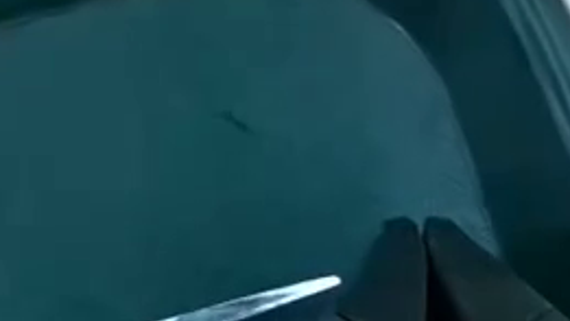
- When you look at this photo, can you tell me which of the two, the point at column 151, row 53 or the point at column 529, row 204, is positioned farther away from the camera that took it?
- the point at column 151, row 53
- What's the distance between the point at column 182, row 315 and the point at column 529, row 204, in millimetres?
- 63 millimetres
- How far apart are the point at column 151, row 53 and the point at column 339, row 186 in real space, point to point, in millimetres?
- 46 millimetres
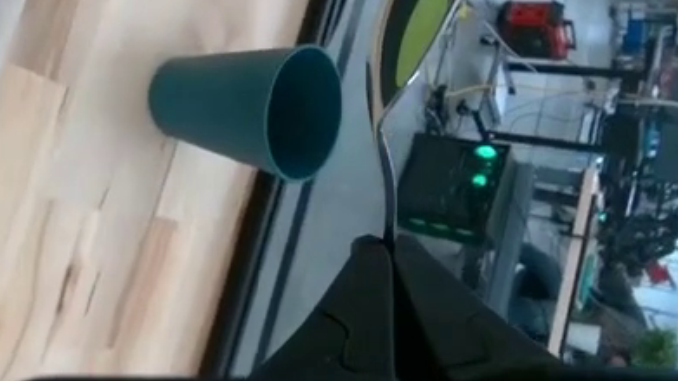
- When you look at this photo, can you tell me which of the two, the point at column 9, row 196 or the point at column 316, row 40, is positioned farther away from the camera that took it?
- the point at column 316, row 40
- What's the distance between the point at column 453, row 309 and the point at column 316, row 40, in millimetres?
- 439 millimetres
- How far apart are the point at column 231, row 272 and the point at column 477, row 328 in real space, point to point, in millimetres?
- 412 millimetres
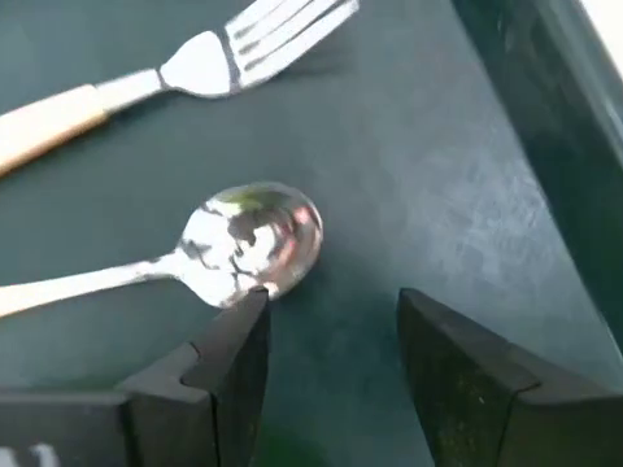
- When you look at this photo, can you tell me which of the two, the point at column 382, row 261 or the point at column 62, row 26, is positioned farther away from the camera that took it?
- the point at column 62, row 26
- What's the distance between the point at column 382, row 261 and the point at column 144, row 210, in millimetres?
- 81 millimetres
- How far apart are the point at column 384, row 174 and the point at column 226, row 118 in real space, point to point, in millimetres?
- 56 millimetres
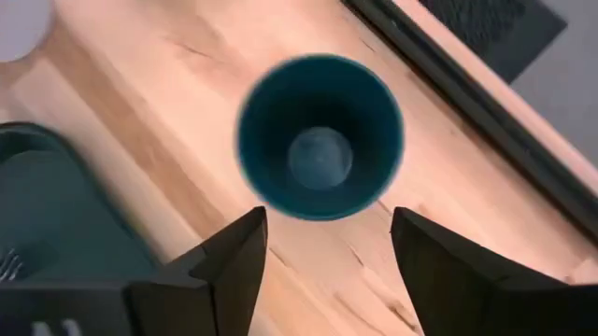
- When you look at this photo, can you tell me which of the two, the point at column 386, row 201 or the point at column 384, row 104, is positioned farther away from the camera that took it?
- the point at column 386, row 201
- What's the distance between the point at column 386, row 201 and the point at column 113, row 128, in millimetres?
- 250 millimetres
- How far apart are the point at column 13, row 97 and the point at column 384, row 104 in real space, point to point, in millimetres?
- 343 millimetres
